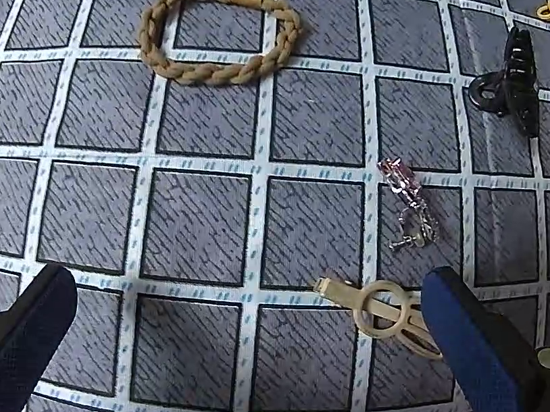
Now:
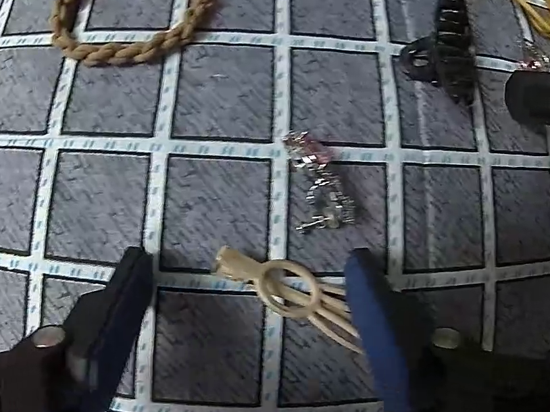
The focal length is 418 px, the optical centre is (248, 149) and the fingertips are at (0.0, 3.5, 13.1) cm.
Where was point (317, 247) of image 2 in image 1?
[404, 264]
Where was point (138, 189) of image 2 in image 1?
[239, 210]
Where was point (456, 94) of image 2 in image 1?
[524, 127]
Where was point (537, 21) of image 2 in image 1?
out of view
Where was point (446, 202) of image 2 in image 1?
[509, 222]
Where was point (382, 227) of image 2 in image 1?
[458, 246]
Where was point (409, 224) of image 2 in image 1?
[479, 242]
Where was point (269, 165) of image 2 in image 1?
[362, 188]
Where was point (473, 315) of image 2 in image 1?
[529, 324]
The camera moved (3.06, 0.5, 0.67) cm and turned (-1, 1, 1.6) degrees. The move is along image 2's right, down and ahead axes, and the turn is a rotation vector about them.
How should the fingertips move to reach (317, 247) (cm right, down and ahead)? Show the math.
Match in image 1: (404, 264)
Lens distortion: too large to triangulate
Depth ≈ 12.8 cm
Right of the camera = (x − centre x) × depth / focal length = (317 − 248) × 12.8 / 418 = 2.1 cm
Down from the camera = (y − centre y) × depth / focal length = (247 − 149) × 12.8 / 418 = 3.0 cm
From the fingertips = (right, down, depth) − fingertips = (2.1, 3.0, 12.8) − (0.0, 3.5, 13.1) = (2.1, -0.5, -0.3) cm
Would the fingertips close on that exact spot? maybe
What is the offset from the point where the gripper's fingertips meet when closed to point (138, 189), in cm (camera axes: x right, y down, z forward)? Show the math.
Match in image 1: (239, 210)
Lens distortion: small
Corrected for the turn = (239, 210) rotated by (1, -1, -1.6) degrees = (233, 203)
Shift in x = 233 − 138 = 95 px
Pixels from centre = 233 − 248 = -15 px
Depth = (focal length × move right − pixels from centre × move ahead) / shift = (418 × 3.06 − (-15) × 0.67) / 95 = (1279.08 − (-10.05)) / 95 = 1289.13 / 95 = 13.6 cm
Right of the camera = (x − centre x) × depth / focal length = (138 − 248) × 13.6 / 418 = -3.6 cm
Down from the camera = (y − centre y) × depth / focal length = (189 − 149) × 13.6 / 418 = 1.3 cm
From the fingertips = (right, down, depth) − fingertips = (-3.6, 1.3, 13.6) − (0.0, 3.5, 13.1) = (-3.6, -2.2, 0.5) cm
Would the fingertips close on that exact spot? no
